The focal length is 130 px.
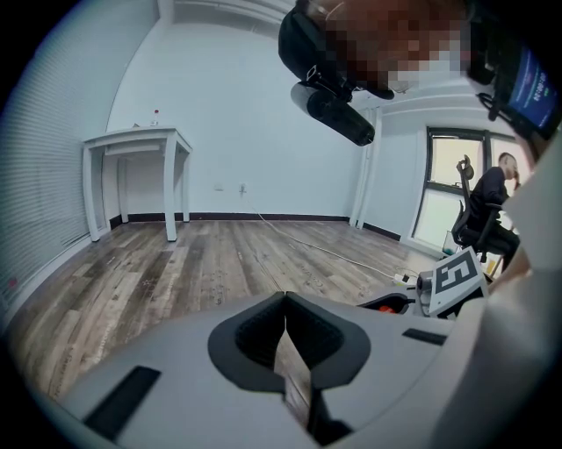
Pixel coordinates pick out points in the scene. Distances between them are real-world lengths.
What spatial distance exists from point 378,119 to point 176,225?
3.052 m

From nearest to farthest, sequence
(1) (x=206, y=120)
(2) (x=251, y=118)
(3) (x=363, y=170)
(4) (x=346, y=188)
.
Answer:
(1) (x=206, y=120), (2) (x=251, y=118), (3) (x=363, y=170), (4) (x=346, y=188)

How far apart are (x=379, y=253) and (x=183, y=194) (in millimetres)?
2030

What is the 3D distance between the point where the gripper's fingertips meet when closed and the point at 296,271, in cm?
62.5

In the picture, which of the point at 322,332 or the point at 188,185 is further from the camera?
the point at 188,185

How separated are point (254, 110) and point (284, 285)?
68.30 inches

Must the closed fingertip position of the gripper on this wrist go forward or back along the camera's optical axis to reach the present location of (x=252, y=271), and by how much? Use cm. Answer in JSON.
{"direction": "forward", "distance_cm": 53.0}

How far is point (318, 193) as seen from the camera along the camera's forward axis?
1958mm

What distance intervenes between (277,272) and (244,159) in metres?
1.275

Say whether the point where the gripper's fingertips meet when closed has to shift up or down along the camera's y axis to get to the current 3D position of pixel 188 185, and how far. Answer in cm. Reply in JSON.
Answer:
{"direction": "up", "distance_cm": 45.2}

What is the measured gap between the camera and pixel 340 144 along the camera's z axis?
186.2 cm

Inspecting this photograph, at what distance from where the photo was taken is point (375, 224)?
1905 millimetres

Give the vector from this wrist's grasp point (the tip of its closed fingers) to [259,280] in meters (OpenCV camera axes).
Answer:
(-0.121, 0.208, 0.473)

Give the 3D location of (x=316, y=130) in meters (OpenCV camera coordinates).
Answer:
(0.463, -1.332, 1.623)

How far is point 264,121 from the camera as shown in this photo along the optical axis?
4.313 ft

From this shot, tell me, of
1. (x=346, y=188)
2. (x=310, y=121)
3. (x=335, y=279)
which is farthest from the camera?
(x=346, y=188)

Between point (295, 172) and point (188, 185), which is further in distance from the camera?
point (295, 172)

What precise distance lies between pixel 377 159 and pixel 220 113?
224.0cm

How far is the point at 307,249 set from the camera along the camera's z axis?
1.004 meters

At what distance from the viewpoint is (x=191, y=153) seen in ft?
3.625

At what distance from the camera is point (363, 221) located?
200.2cm

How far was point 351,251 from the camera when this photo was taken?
3.508 ft

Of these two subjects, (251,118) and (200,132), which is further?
(251,118)

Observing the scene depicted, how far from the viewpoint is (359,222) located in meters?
2.023

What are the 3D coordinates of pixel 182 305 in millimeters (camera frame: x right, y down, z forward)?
(-360, 290, 358)

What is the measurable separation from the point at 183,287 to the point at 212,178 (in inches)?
46.74

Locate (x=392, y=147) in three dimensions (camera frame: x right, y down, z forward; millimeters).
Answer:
(1675, -1185, 1546)
